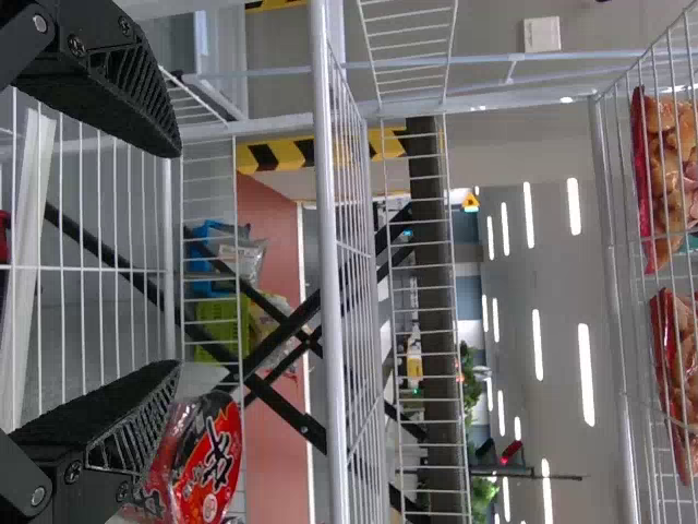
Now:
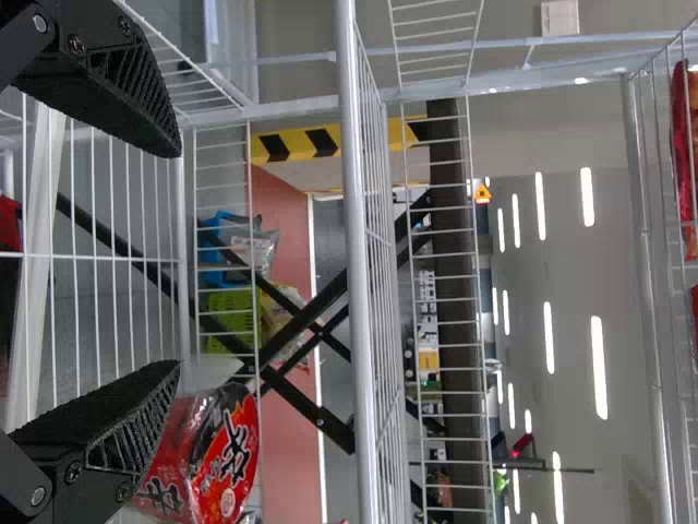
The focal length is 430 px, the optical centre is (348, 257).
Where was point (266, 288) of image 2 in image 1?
[254, 297]
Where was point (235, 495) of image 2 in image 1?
[217, 500]
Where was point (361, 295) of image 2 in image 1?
[330, 311]
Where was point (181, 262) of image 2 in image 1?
[167, 272]
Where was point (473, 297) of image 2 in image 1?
[450, 307]
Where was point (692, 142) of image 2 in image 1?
[649, 163]
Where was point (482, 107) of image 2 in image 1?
[463, 122]
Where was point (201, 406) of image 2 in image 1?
[184, 413]
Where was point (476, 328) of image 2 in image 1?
[452, 337]
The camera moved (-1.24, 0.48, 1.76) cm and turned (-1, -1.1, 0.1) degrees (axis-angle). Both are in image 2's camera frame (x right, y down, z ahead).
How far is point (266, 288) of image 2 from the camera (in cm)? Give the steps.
In image 1: (254, 297)
Lens distortion: small
With the camera's turn undone = (254, 297) rotated by (1, 1.1, -0.1) degrees = (263, 289)
Parallax in x = 263 − 266 = -3 px, too small to triangulate
Depth ≈ 110.8 cm
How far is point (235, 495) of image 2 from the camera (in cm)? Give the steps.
In image 1: (217, 500)
Lens distortion: small
With the camera's turn undone = (217, 500) rotated by (1, 1.1, -0.1) degrees = (228, 489)
Parallax in x = 228 − 235 = -7 px, too small to triangulate
Depth ≈ 43.2 cm
